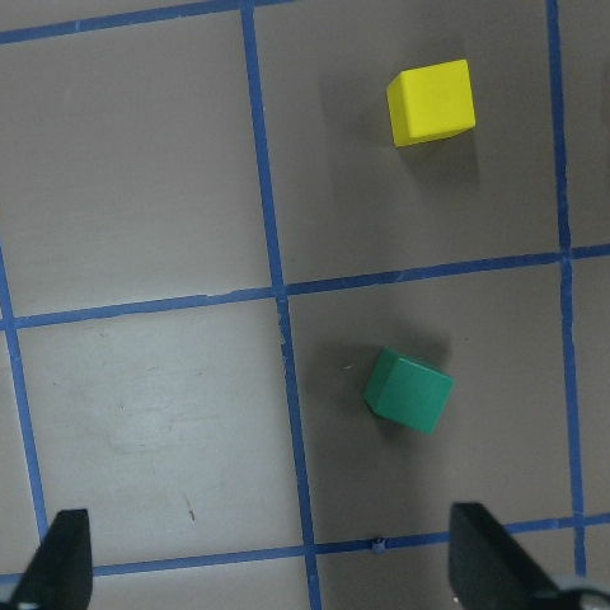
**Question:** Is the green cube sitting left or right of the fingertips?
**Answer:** right

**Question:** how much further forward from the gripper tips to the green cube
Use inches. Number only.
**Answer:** 11.9

